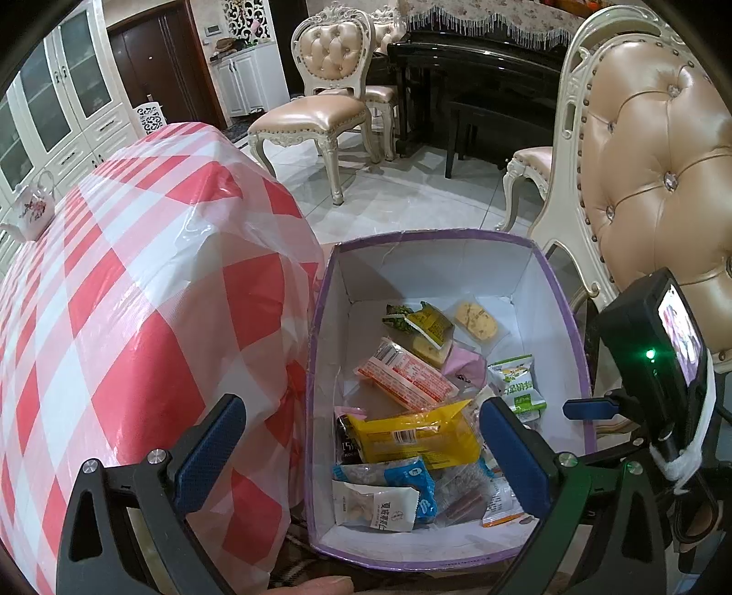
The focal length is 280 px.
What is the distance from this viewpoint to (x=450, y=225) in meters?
1.194

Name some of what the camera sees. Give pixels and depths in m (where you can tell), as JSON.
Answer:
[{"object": "yellow packet", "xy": [411, 439], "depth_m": 0.244}, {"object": "black piano", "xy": [481, 77]}, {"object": "checked-cloth desk", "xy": [137, 298], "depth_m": 0.105}]

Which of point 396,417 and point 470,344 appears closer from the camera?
point 396,417

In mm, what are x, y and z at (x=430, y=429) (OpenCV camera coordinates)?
(64, 105, 237)

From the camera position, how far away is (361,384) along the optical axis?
0.319 m

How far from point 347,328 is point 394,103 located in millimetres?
1581

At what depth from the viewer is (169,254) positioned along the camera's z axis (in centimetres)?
12.1

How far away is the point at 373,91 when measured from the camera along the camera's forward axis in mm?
1236

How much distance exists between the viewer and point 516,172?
88.0cm

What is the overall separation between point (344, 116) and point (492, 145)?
36.76 inches

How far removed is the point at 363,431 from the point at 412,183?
1436 mm

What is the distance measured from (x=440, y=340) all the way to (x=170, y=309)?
0.273 metres

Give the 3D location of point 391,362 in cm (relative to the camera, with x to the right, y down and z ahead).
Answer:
(3.3, 5.2, 30.2)

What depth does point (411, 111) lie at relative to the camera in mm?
1476

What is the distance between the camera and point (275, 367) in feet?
0.627

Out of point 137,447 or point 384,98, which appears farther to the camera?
point 384,98

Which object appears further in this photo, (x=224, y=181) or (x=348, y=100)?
(x=348, y=100)

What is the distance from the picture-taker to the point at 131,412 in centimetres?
7.8
